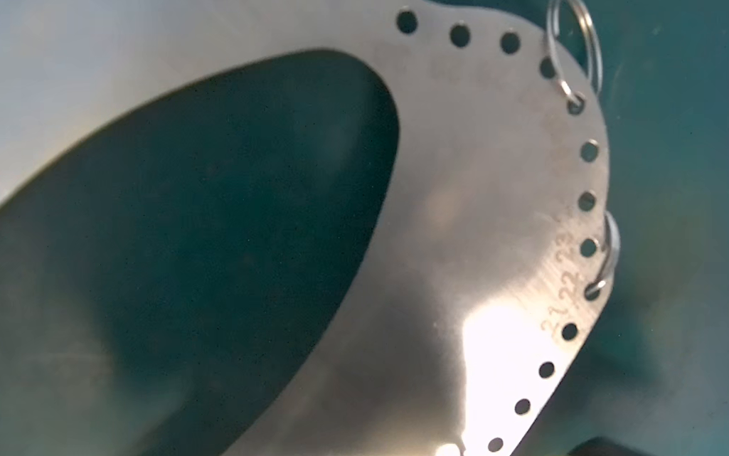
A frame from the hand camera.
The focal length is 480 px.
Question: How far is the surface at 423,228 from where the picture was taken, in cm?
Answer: Estimated at 10.0 cm.

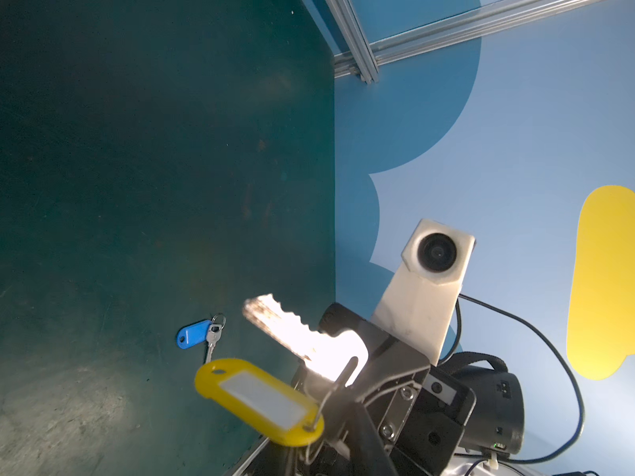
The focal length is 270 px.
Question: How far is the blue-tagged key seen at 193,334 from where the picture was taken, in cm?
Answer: Estimated at 29.5 cm.

